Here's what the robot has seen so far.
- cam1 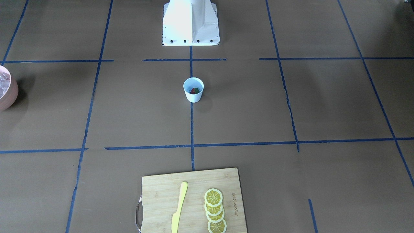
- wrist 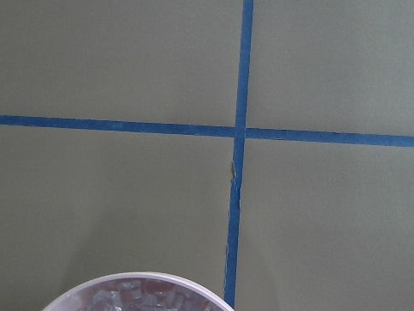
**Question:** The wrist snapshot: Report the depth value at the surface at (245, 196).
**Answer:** About 37.7 cm

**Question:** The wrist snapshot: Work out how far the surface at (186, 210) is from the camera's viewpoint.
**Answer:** About 38.1 cm

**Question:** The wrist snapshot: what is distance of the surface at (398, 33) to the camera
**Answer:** About 37.4 cm

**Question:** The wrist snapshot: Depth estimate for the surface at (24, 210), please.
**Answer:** About 39.6 cm

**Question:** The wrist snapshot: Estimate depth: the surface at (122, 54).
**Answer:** About 39.8 cm

